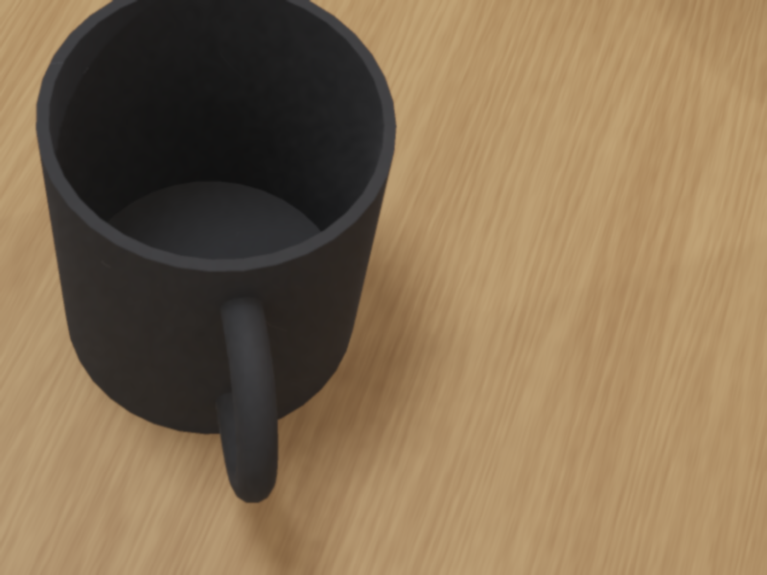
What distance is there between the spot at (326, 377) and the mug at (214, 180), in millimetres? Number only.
73
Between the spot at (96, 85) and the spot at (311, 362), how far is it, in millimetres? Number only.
91
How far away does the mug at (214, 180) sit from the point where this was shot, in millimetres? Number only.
424
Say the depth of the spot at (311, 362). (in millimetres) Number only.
373
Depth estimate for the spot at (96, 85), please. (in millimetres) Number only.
356
